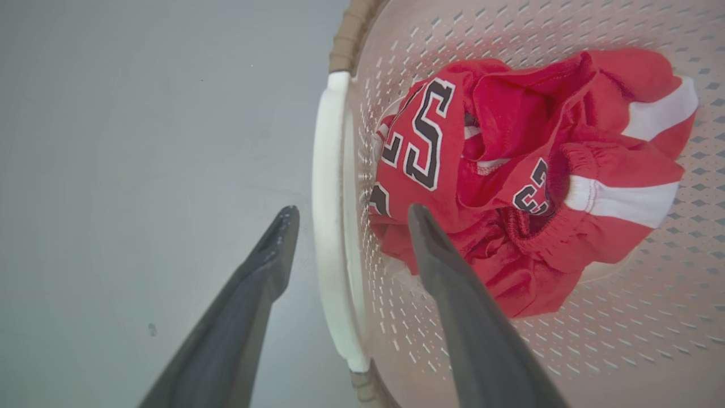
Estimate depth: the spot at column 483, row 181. Approx. 20.5 cm.
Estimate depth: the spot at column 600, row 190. Approx. 18.4 cm.
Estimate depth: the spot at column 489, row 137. Approx. 19.6 cm.
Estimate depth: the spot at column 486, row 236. Approx. 22.6 cm.
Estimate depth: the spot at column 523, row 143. Approx. 19.8 cm.
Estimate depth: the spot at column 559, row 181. Approx. 19.5 cm.
